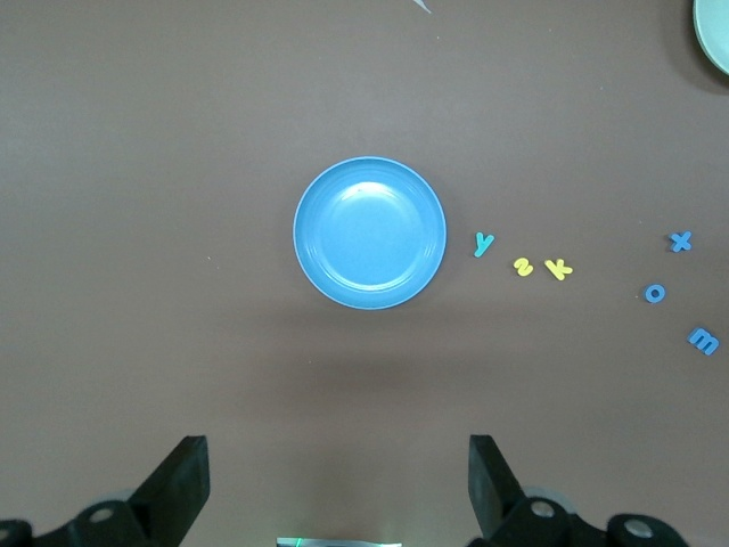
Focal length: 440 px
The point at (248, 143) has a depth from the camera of 58 centimeters.
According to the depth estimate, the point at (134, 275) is 62 centimeters from the camera.
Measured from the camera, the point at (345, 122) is 57 centimeters away.
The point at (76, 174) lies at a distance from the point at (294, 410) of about 45 centimeters.
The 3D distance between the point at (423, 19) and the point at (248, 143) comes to 27 centimeters.
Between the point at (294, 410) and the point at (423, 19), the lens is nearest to the point at (423, 19).
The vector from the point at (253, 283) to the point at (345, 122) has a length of 25 centimeters.
